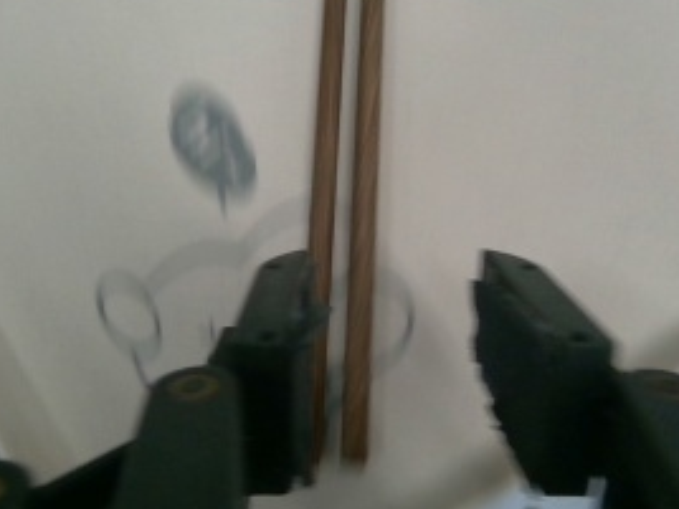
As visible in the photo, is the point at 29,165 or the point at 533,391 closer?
the point at 533,391

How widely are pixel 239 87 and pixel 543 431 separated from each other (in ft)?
0.388

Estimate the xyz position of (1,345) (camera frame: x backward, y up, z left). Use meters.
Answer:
(-0.149, -0.025, 0.091)

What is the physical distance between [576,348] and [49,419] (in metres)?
0.137

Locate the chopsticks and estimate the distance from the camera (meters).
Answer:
(366,191), 0.146 meters

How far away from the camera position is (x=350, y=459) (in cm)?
14.1

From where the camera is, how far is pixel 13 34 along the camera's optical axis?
0.156m

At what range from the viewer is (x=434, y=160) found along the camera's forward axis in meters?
0.148

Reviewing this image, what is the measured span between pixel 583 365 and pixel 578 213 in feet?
0.274

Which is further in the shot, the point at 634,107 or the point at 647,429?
the point at 634,107

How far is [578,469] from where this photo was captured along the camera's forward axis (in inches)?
2.95

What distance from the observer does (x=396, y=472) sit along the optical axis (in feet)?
0.467

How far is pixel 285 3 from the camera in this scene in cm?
15.3

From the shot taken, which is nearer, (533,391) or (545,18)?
(533,391)

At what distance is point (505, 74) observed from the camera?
14.8 centimetres

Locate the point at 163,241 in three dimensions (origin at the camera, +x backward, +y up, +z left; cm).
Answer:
(-15.0, 0.3, 4.7)

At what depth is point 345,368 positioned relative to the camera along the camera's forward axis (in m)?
0.144

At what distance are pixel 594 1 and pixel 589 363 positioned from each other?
0.390ft
